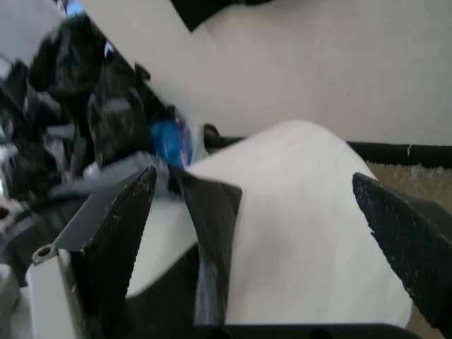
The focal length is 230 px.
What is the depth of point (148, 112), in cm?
89.7
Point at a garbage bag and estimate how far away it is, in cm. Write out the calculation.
Location: (116, 118)
Opposite edges: (87, 113), (143, 106)
Size in pixels = √((143 - 87)² + (113 - 106)²) = 56 px
Real size ≈ 19.2 cm
Depth = focal length × real size / size in pixels = 230 × 19.2 / 56 = 78.9 cm
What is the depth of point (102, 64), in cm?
93.5
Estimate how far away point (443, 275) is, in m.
0.07
